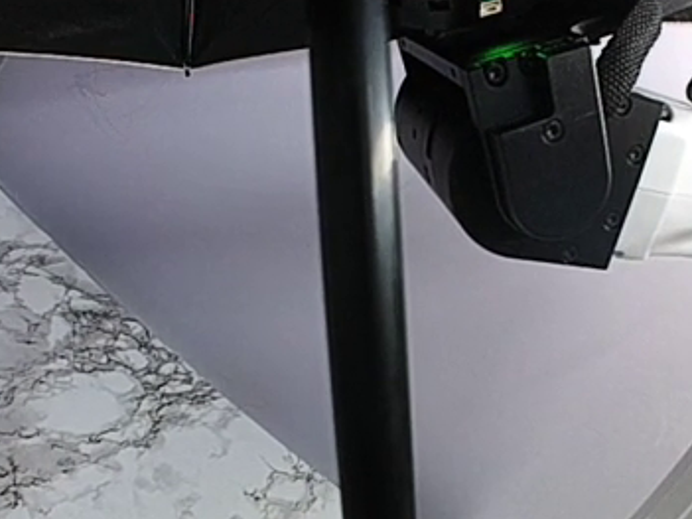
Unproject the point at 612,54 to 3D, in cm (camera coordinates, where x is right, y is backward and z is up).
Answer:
(7.3, -16.7, 5.7)

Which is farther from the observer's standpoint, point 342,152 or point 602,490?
point 602,490

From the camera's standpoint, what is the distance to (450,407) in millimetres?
616

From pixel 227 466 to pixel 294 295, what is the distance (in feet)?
0.59

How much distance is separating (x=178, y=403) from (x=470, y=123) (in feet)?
1.37

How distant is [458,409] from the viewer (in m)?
0.61

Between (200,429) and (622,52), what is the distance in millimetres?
444

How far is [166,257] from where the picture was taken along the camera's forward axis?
63.4 cm

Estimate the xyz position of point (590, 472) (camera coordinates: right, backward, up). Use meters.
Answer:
(0.241, -0.606, -0.212)

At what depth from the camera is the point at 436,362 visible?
23.98 inches

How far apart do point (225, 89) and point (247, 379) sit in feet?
0.91

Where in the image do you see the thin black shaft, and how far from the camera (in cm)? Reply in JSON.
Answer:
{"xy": [357, 275], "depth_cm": 6.3}

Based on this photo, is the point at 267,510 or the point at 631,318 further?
the point at 631,318

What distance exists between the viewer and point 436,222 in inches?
22.88

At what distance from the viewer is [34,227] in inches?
23.16

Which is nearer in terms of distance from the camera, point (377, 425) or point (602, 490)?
point (377, 425)

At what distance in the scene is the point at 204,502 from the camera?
1.466 feet

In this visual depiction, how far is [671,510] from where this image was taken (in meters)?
0.34
